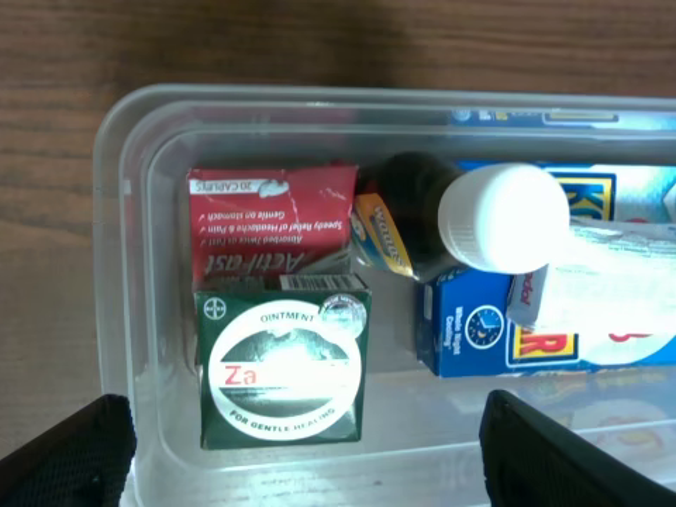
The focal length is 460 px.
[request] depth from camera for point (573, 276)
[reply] 19.4 centimeters
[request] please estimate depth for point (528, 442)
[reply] 7.8 centimeters
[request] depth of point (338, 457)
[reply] 24.3 centimeters
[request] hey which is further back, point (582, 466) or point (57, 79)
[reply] point (57, 79)
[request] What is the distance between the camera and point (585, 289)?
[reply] 19.6 centimeters
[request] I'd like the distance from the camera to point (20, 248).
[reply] 19.6 centimeters
